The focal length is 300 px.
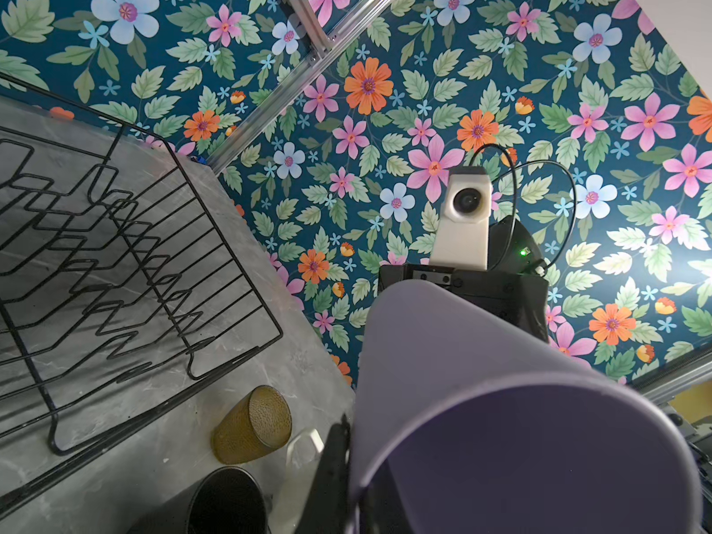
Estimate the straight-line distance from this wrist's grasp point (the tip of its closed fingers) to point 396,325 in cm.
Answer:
4.2

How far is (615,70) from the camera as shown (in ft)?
2.030

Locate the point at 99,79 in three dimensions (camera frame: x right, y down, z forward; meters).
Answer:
(-0.412, -0.283, 0.482)

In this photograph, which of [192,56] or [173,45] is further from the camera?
[192,56]

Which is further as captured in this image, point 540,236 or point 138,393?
point 540,236

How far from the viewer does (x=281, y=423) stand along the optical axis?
0.374 meters

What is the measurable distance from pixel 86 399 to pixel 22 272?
0.140 meters

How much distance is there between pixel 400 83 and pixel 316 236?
0.404 m

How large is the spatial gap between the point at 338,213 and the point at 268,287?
25.3cm

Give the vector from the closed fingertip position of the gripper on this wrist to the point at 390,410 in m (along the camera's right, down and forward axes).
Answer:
(0.009, -0.020, -0.022)

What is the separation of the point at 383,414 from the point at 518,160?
74.9cm

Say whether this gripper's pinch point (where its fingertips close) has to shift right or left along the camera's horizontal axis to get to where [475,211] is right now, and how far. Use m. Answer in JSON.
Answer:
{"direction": "right", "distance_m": 0.096}

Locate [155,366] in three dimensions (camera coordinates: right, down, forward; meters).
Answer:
(-0.236, 0.110, 0.350)

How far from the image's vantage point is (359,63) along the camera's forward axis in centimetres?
73.1

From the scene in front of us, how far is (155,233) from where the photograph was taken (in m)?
0.487

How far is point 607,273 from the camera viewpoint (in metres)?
0.657

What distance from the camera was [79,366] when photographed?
299mm

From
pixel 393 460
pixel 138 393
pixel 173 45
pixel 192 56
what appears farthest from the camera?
pixel 192 56

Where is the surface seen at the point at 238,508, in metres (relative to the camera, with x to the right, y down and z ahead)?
(-0.112, 0.216, 0.282)

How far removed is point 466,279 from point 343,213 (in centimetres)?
55.4

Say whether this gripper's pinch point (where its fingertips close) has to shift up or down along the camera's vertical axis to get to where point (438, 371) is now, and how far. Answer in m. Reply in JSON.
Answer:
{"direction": "up", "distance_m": 0.028}

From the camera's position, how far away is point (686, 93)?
0.596 meters

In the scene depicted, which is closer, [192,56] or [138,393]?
[138,393]

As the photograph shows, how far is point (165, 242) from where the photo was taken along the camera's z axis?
0.496m

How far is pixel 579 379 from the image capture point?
0.064m

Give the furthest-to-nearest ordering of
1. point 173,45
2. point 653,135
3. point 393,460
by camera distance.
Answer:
point 653,135
point 173,45
point 393,460

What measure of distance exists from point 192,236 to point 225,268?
80 mm
